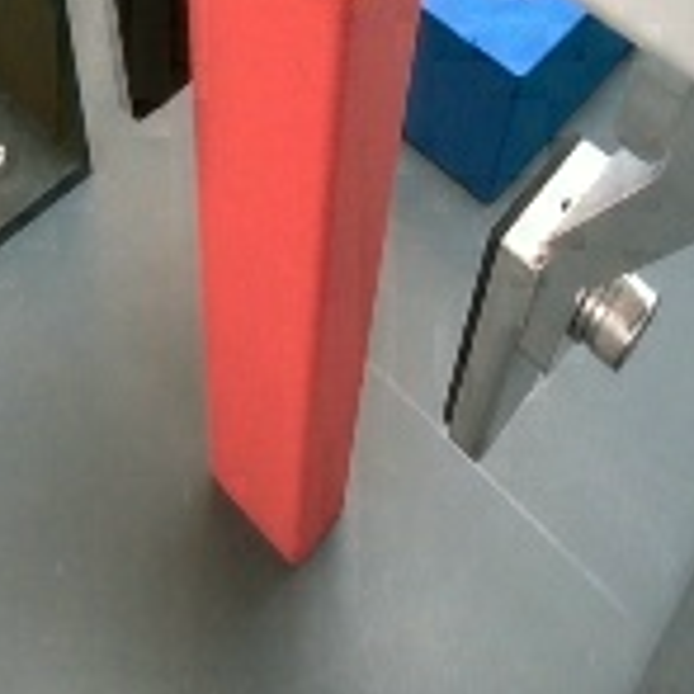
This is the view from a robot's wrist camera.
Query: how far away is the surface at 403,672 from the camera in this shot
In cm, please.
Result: approx. 22.1 cm
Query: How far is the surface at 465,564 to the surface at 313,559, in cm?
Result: approx. 4.8 cm
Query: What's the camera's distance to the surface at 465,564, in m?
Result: approx. 0.240 m
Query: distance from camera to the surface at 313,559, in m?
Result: approx. 0.235 m
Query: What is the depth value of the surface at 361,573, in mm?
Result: approx. 234 mm
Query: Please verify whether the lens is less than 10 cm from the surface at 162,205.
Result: no
